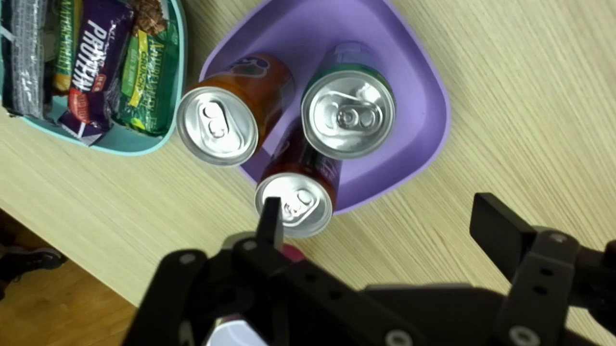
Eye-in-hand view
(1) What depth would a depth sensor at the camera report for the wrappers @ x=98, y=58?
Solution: 28.0 cm
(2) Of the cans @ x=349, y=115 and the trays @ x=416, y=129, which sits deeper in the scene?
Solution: the trays
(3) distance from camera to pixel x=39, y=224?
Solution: 44.4 cm
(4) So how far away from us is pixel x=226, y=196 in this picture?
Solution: 38.1 cm
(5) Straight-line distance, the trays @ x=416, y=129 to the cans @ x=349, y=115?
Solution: 12.9 cm
